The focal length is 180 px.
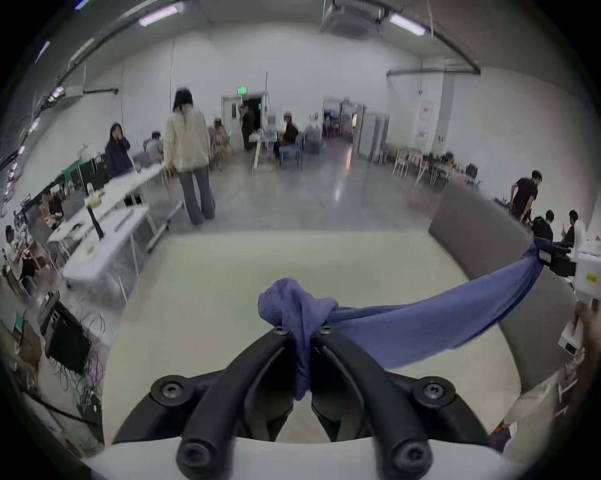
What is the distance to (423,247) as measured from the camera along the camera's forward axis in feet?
3.423

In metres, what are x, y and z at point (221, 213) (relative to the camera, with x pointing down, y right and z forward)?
(-0.349, -1.036, 2.166)

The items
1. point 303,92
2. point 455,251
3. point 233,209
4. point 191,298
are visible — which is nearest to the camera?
point 191,298

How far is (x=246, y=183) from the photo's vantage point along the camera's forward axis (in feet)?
10.106

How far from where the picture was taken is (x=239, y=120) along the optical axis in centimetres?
490.2

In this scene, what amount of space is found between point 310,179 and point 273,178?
0.742m

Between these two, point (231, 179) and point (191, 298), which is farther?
point (231, 179)

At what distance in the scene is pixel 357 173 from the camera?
13.701 feet

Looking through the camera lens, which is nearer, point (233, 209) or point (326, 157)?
point (233, 209)

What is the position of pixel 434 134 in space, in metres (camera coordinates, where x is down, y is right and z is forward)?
(-4.087, 5.135, 4.745)

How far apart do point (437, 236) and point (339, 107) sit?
6537 millimetres

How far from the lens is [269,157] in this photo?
4.700 metres

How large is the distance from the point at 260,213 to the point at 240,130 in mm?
4825

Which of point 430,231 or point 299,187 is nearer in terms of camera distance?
point 430,231

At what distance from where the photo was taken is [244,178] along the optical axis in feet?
10.864

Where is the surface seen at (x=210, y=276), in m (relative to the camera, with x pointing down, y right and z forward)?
(0.173, -0.434, 0.774)

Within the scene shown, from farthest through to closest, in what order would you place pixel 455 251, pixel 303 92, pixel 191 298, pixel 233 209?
pixel 303 92 > pixel 233 209 > pixel 455 251 > pixel 191 298

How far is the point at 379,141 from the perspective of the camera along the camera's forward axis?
5111 millimetres

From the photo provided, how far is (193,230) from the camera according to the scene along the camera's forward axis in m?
1.848

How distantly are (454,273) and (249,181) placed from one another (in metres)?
3.320

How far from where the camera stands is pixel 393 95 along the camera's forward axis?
15.812 feet

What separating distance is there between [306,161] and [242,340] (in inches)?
194.36

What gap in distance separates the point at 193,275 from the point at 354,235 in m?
0.960
